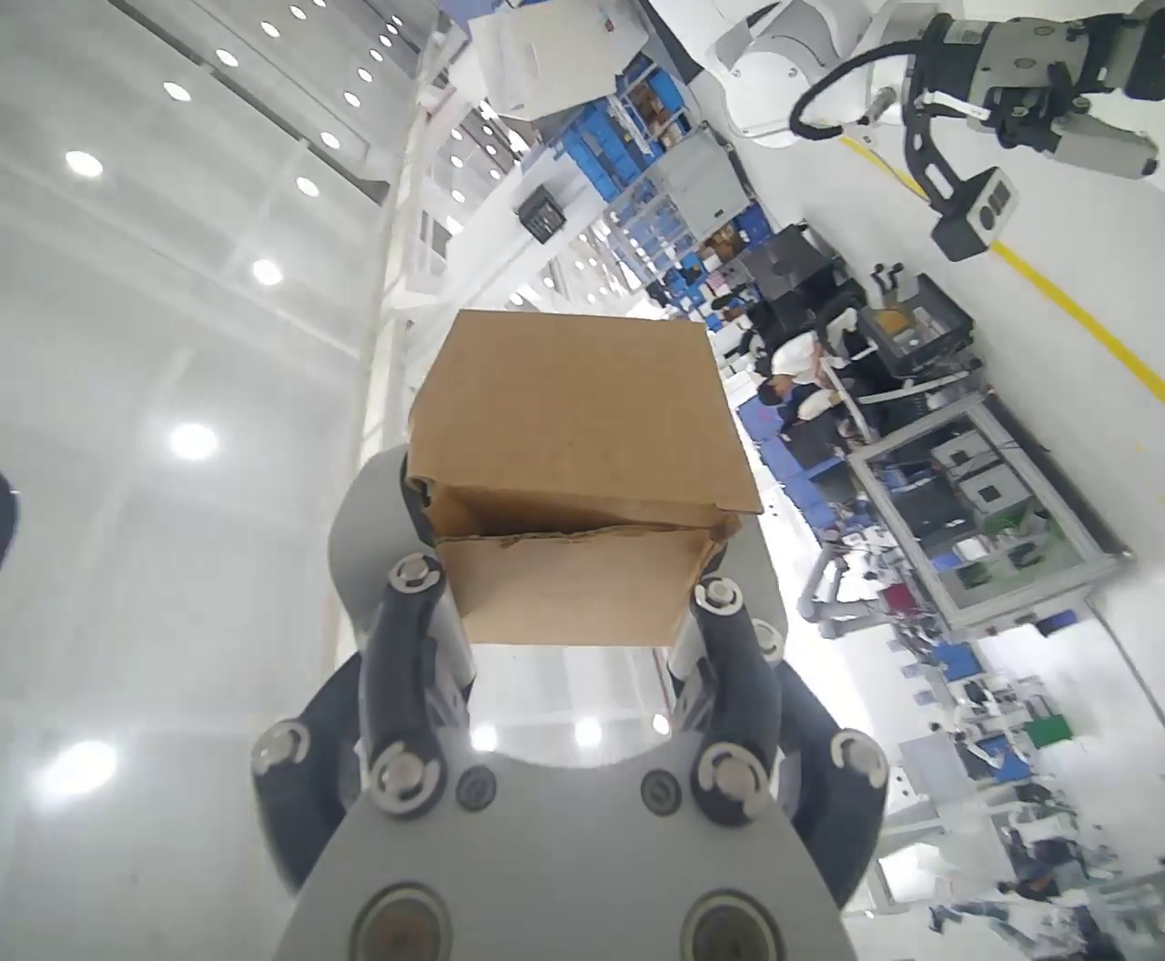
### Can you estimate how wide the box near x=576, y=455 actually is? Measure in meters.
approx. 0.078 meters

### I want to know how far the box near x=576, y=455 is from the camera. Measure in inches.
approx. 4.0 inches

